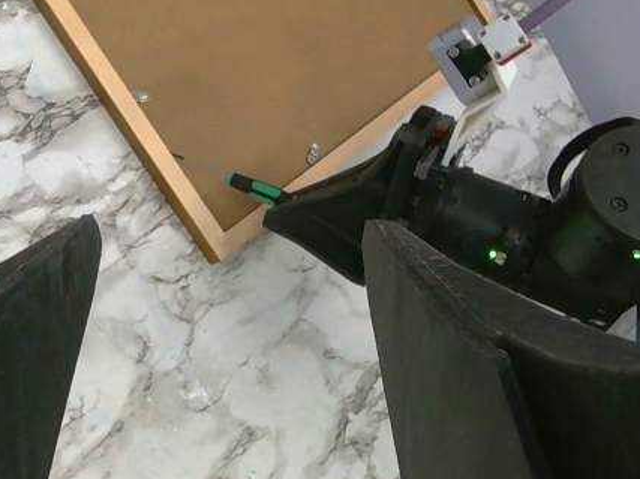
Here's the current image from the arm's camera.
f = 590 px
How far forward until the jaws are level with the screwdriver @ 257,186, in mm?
162 mm
